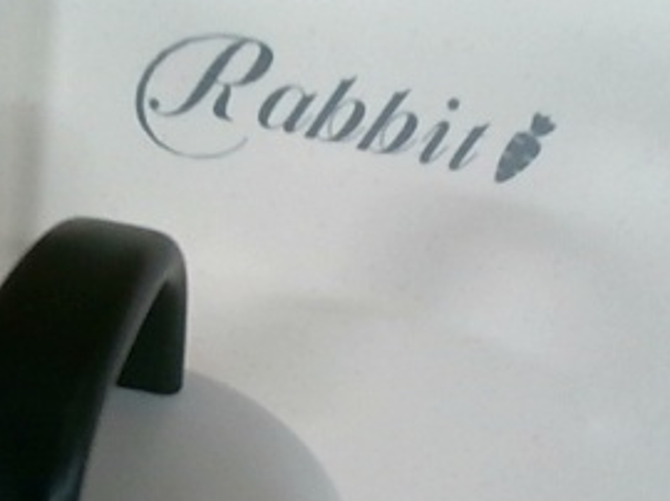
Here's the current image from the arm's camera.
Query: Judging from the image, how far is the point near x=574, y=326 from the spot at x=3, y=373?
Result: 15.3 cm
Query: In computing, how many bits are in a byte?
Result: Eight bits
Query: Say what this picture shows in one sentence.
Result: It shows a pale surface printed with the word "Rabbit" and a small carrot, with a dark curved piece and a rounded whitish shape at the lower left.
Query: From the camera, how far is the spot at x=460, y=450?
Result: 24.1 cm
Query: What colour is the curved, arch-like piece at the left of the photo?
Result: It is black.
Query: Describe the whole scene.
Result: A plain, pale surface fills most of the view, with the word "Rabbit" in fancy grey script and a little carrot printed near the top. At the lower left, a dark curved piece arches over a smooth, rounded, whitish shape. The picture is slightly blurry, with soft shadows on the surface.
